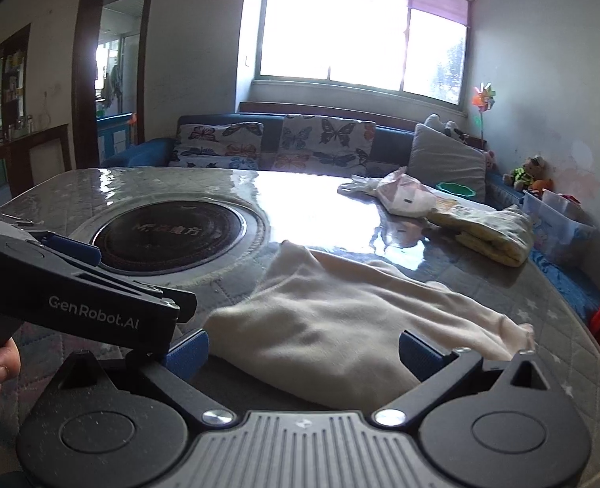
Taking depth into account, the surface at (x=129, y=366) and the surface at (x=474, y=332) are 0.244 m apart.
Between the surface at (x=287, y=397) and the surface at (x=453, y=314), the one closer to the camera is the surface at (x=287, y=397).
Relative to the camera, the surface at (x=403, y=155) sits at a depth of 1.939 m.
